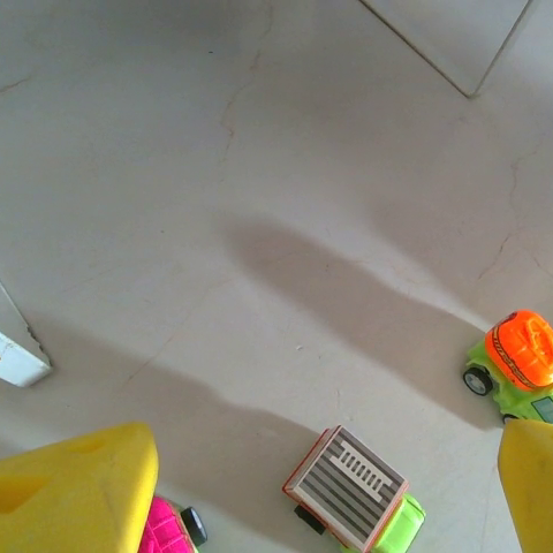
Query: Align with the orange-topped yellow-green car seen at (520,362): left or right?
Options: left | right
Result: right
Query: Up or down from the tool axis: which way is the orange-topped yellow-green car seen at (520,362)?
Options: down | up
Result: down
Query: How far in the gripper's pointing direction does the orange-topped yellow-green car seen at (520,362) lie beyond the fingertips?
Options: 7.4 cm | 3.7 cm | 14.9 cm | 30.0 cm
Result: 7.4 cm
